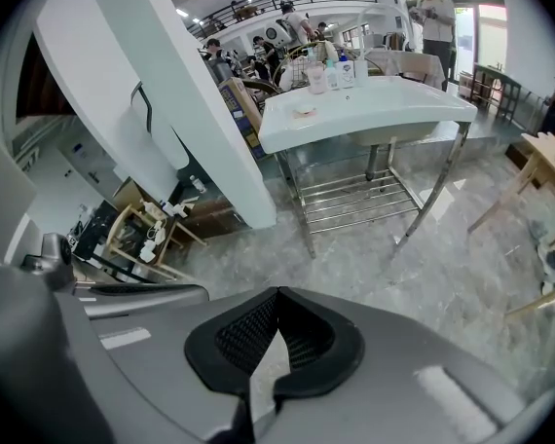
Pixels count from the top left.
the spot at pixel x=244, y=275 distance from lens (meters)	1.049
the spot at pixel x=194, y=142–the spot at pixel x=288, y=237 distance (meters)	0.866
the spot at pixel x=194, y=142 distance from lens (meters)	0.629
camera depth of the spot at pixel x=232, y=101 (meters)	0.843
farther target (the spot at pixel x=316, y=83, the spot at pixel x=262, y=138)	spot at pixel x=316, y=83
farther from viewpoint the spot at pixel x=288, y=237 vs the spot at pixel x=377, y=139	spot at pixel x=288, y=237
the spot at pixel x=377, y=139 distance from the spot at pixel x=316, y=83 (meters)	0.354
